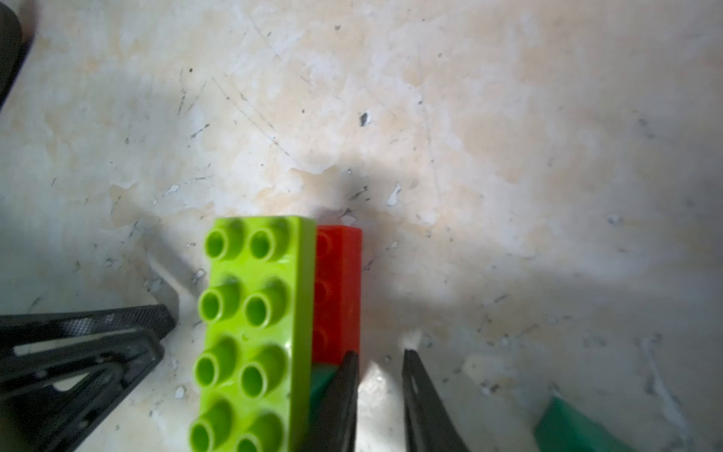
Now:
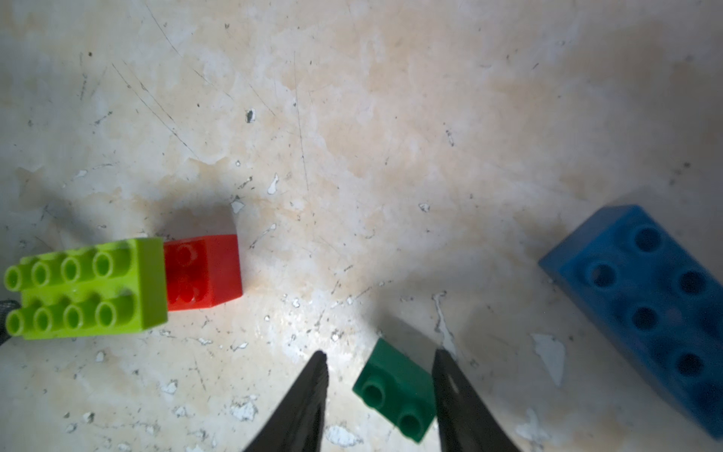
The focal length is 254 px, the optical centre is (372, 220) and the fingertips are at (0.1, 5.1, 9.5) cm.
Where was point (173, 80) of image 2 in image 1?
[276, 87]
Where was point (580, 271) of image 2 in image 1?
out of view
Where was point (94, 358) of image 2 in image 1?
[173, 394]
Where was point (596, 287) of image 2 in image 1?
out of view
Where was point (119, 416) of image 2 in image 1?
out of view
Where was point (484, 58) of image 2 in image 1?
[690, 27]
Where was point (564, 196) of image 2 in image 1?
out of view
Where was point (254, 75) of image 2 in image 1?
[369, 75]
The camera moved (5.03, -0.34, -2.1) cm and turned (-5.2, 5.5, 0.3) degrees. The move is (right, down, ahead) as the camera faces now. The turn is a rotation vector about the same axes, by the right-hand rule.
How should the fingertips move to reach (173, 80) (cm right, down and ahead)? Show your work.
Same point in image 1: (276, 87)
Lens distortion: small
Without the rotation = (276, 87) rotated by (5.2, -5.5, -0.3) degrees = (240, 50)
Parallax in x = 240 - 173 = 67 px
Pixels from centre = 240 - 372 = -132 px
Depth = (focal length * move right - pixels from centre * move ahead) / parallax = (254 * 5.03 - (-132) * (-2.1)) / 67 = (1277.62 - 277.2) / 67 = 1000.42 / 67 = 14.9 cm
Right of the camera ≈ -11.8 cm
Down from the camera ≈ -7.7 cm
From the fingertips = (right, down, depth) - fingertips = (-11.8, -7.7, 14.9) - (0.1, 5.1, 9.5) = (-11.9, -12.8, 5.4) cm
Would the fingertips close on that exact spot? no
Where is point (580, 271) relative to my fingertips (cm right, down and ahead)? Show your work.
Same point in image 1: out of view, so can't triangulate
Estimated depth ≈ 8.5 cm
Right of the camera = (x - centre x) * depth / focal length = (580 - 372) * 8.5 / 254 = 7.0 cm
Down from the camera = (y - centre y) * depth / focal length = (271 - 220) * 8.5 / 254 = 1.7 cm
From the fingertips = (right, down, depth) - fingertips = (7.0, 1.7, 8.5) - (0.1, 5.1, 9.5) = (6.9, -3.4, -1.0) cm
Would the fingertips close on that exact spot? no
